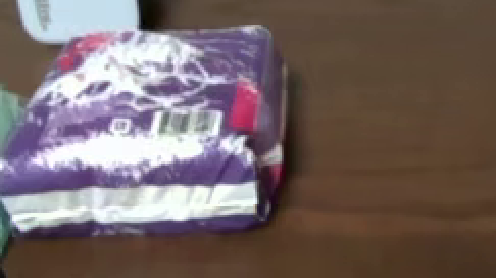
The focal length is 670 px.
I'm wondering whether the purple packet is less wide than 0.3 meters. (yes/no)
Yes.

please estimate depth for the purple packet
[meters] Roughly is fine. Answer in a sentence.
The picture puts the purple packet at a depth of 0.30 meters.

